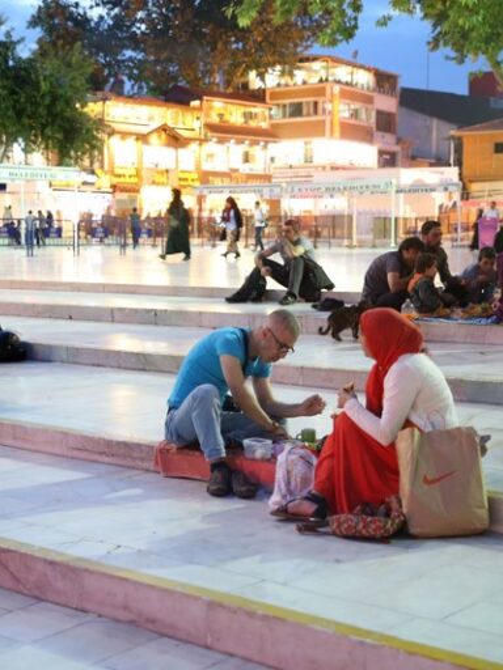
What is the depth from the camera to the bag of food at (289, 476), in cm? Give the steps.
Edges: (290, 441), (276, 508)
Real size across the line of sight ~ 35.3 cm
Size in pixels = sqrt((290 - 276)**2 + (508 - 441)**2) = 68 px
Focal length ~ 1110 px
Distance from the camera = focal length * real size / size in pixels = 1110 * 35.3 / 68 = 576.2 cm
